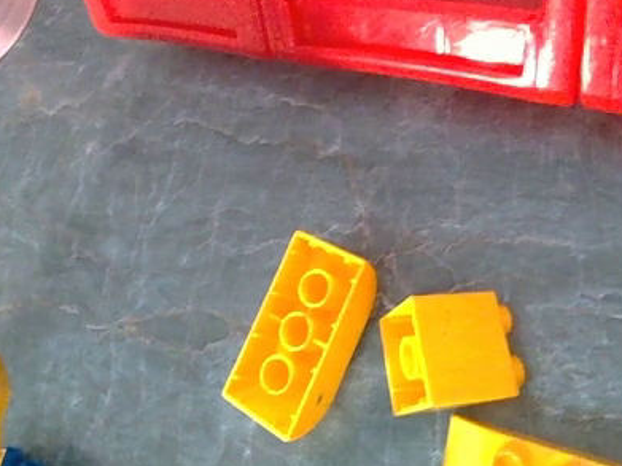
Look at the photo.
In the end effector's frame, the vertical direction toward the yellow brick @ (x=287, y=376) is down.
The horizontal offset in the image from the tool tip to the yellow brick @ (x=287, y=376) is 12 millimeters left.
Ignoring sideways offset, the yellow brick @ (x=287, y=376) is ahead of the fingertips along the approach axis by 92 millimeters.
